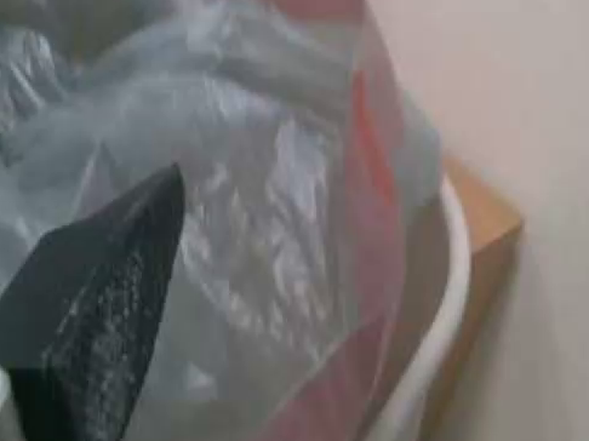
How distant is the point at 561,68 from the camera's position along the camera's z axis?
1.938 feet

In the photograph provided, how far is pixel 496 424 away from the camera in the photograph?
674mm

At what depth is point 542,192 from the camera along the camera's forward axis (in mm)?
616

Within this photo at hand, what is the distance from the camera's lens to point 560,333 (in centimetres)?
62.1

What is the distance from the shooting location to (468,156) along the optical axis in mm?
661

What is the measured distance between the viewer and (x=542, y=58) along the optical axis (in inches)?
23.66

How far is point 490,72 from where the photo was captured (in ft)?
2.090

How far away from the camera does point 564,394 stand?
24.61 inches

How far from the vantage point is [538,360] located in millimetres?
637
